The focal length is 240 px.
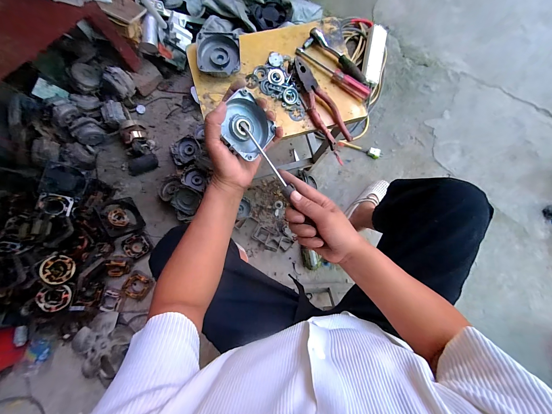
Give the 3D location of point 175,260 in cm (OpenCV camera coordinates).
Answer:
(-14.6, 7.7, 34.8)

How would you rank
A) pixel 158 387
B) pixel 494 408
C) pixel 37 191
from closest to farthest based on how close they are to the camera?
pixel 494 408
pixel 158 387
pixel 37 191

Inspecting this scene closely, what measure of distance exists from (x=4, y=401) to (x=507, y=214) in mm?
1923

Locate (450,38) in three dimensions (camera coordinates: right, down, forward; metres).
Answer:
(0.797, -0.768, 1.089)

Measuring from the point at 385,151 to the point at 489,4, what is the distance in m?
0.854

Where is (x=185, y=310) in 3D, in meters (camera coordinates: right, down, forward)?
(-0.131, 0.149, 0.343)

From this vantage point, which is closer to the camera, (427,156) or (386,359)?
(386,359)

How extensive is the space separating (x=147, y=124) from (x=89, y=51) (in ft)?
0.972

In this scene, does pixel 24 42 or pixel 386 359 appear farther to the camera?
pixel 24 42

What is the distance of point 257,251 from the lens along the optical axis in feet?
2.936

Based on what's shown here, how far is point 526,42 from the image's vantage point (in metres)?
1.151

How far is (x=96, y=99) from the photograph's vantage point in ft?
2.748

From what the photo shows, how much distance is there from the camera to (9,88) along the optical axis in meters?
0.726

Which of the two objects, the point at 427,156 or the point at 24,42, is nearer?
the point at 24,42

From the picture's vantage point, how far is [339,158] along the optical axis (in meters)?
0.966

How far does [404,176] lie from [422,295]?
752mm

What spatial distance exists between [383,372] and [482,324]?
1013 mm

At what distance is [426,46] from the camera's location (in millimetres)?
1076

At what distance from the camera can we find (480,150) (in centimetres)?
98.7

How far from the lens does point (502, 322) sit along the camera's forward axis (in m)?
0.905

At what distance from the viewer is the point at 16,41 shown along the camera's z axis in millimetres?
330

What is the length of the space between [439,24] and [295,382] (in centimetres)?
153.8

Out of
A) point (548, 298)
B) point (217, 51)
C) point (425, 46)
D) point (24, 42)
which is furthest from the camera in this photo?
point (425, 46)
